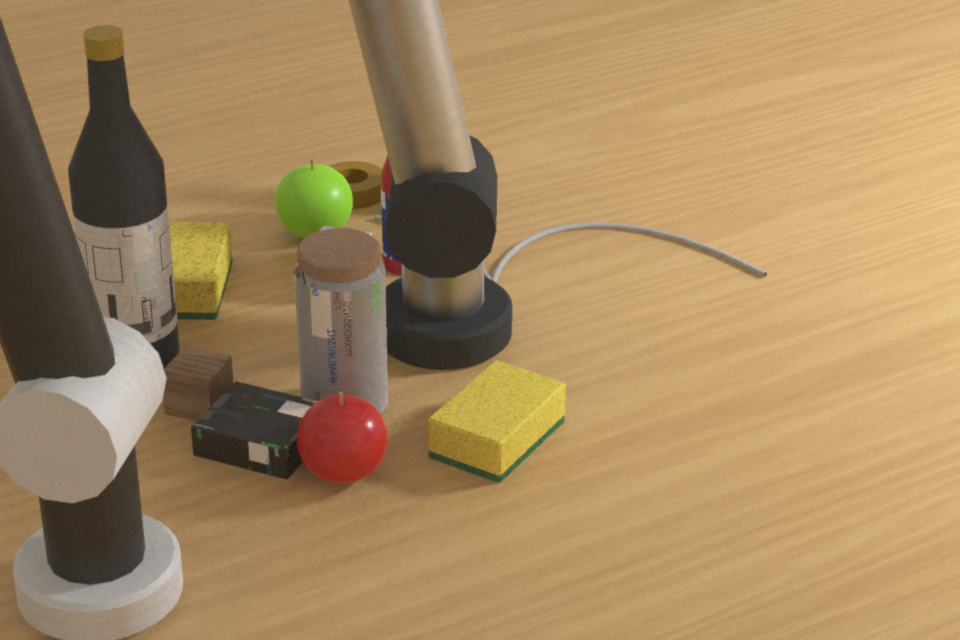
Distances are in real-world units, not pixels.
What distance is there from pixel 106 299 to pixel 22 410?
333 mm

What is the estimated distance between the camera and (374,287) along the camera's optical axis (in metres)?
1.61

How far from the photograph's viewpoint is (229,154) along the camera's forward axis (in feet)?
6.84

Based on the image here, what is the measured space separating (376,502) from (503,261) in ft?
1.24

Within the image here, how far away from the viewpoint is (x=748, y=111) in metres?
2.18

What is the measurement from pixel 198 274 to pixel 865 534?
0.62 metres

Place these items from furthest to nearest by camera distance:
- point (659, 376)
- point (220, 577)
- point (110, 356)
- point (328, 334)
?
point (659, 376) → point (328, 334) → point (220, 577) → point (110, 356)

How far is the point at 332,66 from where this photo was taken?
2.27 metres

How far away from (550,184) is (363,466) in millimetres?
544

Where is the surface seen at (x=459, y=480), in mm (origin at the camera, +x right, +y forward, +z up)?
(-16, 1603, -125)

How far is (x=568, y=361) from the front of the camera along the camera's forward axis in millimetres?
1752

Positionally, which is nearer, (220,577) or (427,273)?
(220,577)

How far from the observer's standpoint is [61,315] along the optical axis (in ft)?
4.38

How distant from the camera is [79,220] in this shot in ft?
5.41

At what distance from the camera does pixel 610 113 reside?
217.1 cm

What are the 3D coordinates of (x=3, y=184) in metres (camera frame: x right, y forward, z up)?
(-0.297, 1.287, 0.084)

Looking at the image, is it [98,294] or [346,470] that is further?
[98,294]
